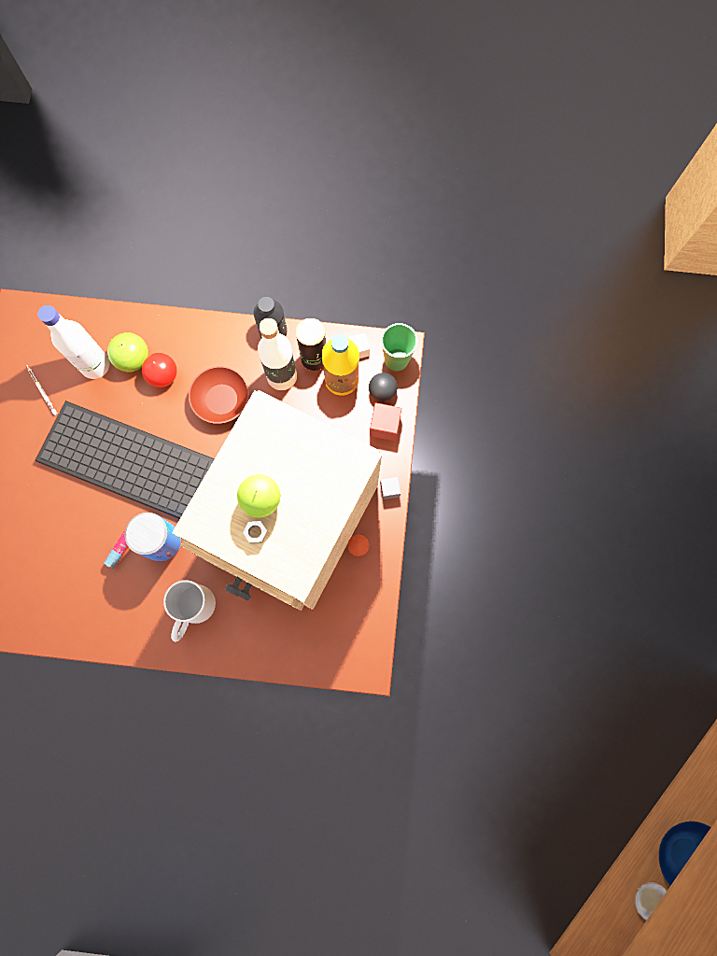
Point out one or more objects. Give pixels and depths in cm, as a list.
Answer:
- nut (250, 527): 113.3 cm
- ball (358, 545): 133.8 cm

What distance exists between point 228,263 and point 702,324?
153.8cm

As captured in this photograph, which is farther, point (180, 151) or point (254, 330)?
point (180, 151)

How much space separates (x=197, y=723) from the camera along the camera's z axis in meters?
2.067

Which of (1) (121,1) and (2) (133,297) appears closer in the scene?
(2) (133,297)

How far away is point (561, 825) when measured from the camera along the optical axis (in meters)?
2.011

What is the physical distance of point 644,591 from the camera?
2.153 metres

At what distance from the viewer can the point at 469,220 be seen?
2.422m

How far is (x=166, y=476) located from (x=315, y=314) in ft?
3.643

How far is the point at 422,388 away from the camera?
7.516 ft

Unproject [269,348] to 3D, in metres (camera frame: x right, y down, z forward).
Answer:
(-0.155, -0.226, 1.278)

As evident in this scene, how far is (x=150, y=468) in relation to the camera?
1.392 metres

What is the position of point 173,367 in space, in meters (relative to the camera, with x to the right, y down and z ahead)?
(-0.356, -0.213, 1.409)

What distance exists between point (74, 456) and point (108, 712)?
3.246 ft

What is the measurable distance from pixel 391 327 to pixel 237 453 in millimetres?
409

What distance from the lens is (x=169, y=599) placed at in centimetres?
128.2

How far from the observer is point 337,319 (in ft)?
7.683

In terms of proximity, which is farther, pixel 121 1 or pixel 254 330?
pixel 121 1
